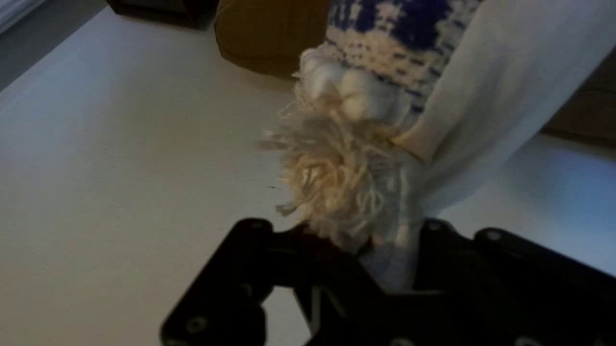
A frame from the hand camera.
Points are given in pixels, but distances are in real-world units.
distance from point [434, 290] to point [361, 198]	37mm
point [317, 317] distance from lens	104mm
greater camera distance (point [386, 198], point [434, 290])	point [386, 198]
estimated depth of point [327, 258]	112mm
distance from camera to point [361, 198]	121mm
